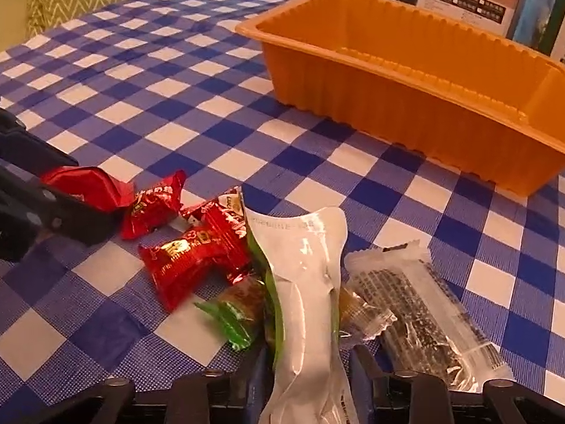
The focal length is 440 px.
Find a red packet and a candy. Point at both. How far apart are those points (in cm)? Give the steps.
Red packet: at (98, 188), depth ~ 19.8 cm
Candy: at (156, 204), depth ~ 20.8 cm
Offset in the image plane ~ 3.0 cm
Depth offset = 20.8 - 19.8 = 1.0 cm
Straight-line distance = sqrt(offset in the image plane**2 + depth offset**2) = sqrt(3.0**2 + 1.0**2) = 3.2 cm
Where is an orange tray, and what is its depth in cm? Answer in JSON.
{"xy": [529, 131], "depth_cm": 24.5}
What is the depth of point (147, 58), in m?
0.372
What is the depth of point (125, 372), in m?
0.160
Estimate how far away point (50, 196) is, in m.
0.161
